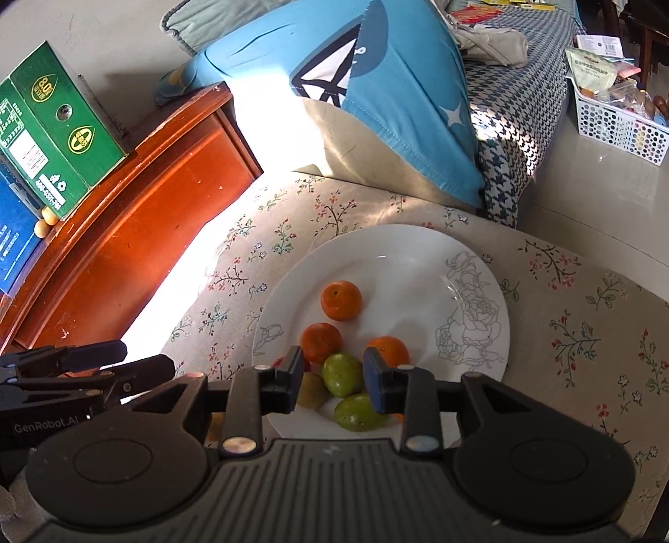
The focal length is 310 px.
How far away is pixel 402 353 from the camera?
0.20 m

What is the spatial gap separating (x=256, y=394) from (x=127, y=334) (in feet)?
1.27

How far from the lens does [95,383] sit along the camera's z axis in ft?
0.36

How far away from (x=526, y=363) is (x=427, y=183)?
180 millimetres

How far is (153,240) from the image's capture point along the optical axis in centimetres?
37.4

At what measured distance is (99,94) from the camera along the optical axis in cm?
46.8

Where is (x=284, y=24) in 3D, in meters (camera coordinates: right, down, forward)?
(-0.041, -0.233, 0.209)

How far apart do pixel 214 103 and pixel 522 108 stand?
45.5 cm

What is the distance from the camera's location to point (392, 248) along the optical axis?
0.27 meters

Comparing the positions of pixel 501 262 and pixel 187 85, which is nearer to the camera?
pixel 501 262

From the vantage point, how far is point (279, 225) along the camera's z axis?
36.1 centimetres

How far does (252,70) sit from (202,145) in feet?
0.44

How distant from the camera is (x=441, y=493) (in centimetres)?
4.1

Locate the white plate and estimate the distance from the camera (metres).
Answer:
(418, 259), 0.251 metres

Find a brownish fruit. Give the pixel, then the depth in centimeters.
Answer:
(312,391), 20.5 centimeters

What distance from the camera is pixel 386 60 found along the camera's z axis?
0.19 metres

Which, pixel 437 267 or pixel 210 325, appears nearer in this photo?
pixel 437 267

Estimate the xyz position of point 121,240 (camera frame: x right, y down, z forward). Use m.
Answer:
(-0.271, -0.052, 0.338)
